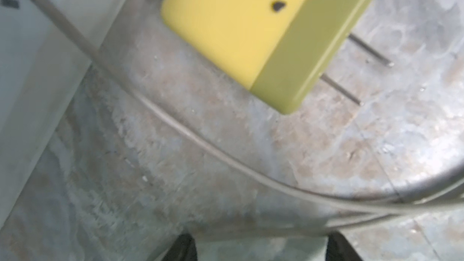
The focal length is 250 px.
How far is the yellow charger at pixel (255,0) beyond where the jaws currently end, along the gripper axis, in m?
about 0.009 metres

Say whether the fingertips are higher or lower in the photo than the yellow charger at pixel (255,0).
lower

